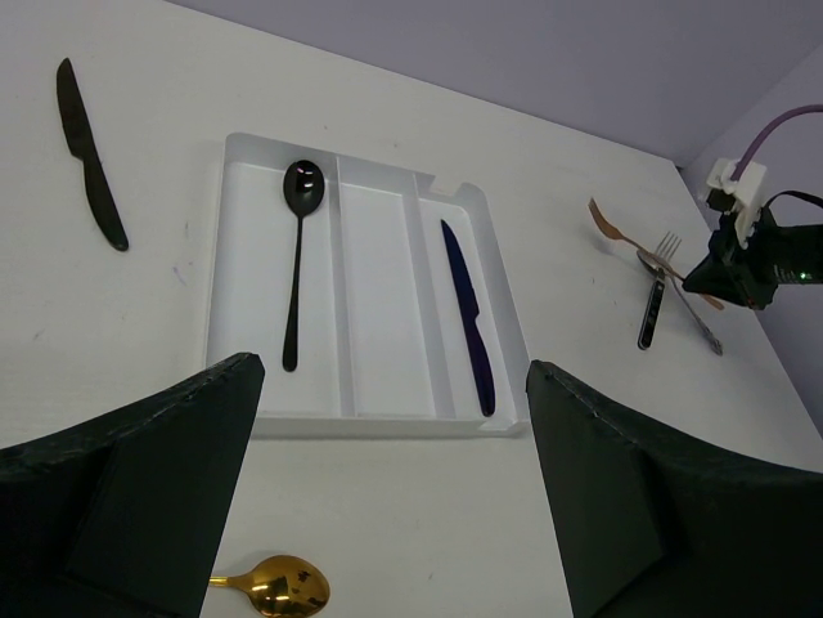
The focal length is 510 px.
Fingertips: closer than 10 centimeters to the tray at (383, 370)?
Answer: no
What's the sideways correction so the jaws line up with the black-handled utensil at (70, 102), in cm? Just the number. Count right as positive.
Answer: -28.7
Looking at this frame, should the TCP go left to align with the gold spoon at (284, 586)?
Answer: yes
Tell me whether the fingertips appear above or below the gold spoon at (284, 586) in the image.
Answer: above
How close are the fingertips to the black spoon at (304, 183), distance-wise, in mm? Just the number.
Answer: 343
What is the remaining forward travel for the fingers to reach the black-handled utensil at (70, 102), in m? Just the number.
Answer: 0.323
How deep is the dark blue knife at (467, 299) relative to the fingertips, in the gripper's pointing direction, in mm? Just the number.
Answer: 239
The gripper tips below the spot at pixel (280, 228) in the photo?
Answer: yes
